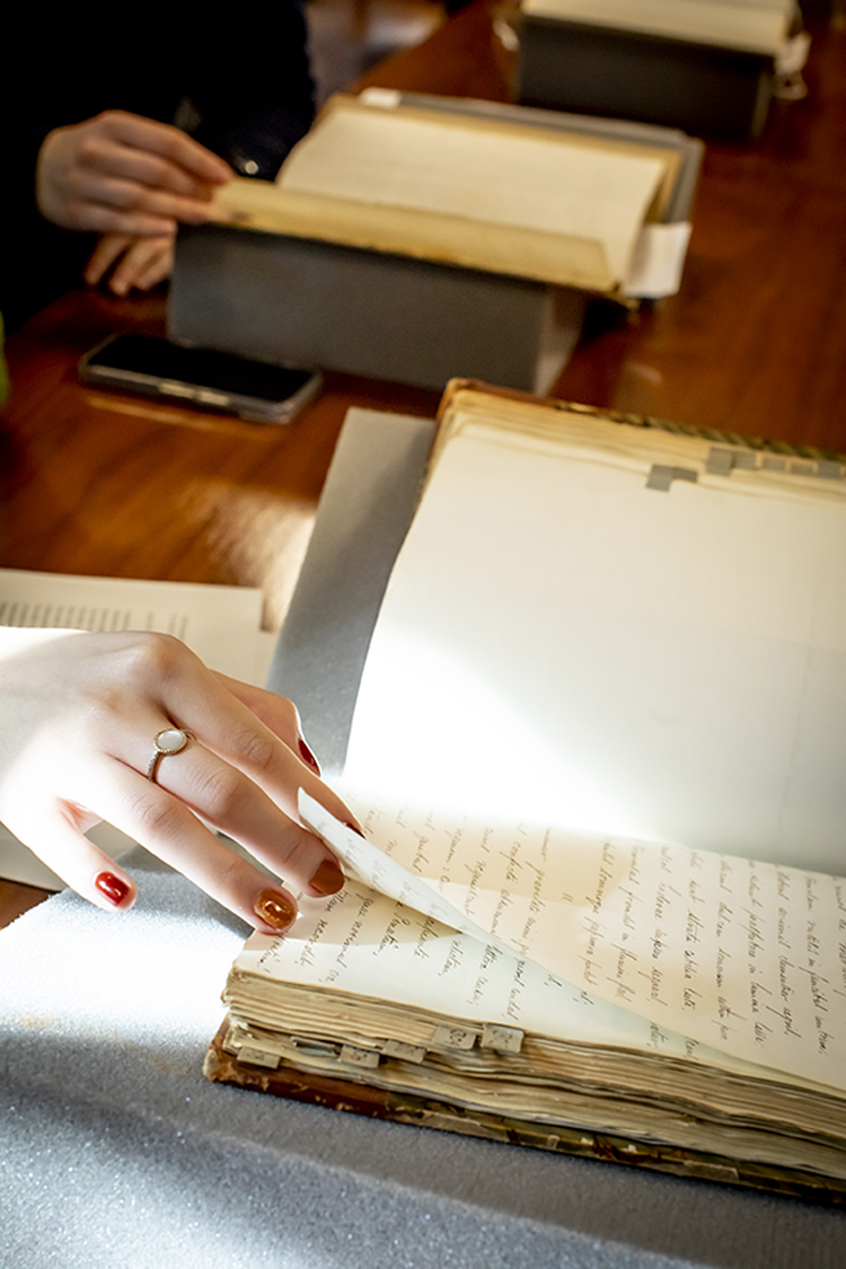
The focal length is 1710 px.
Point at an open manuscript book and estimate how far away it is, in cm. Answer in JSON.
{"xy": [467, 193], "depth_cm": 114.1}
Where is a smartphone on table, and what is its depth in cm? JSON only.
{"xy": [201, 378], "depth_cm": 103.7}
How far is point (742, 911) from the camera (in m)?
0.711
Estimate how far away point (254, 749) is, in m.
0.729
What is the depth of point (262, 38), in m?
1.496
